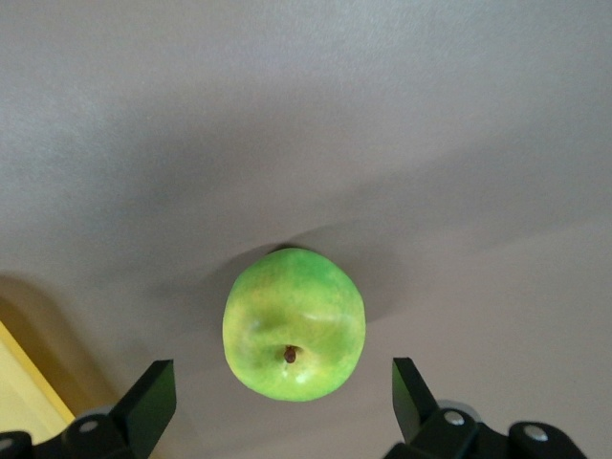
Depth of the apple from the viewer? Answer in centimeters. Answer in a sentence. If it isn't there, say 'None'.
The picture puts the apple at a depth of 17.9 cm.

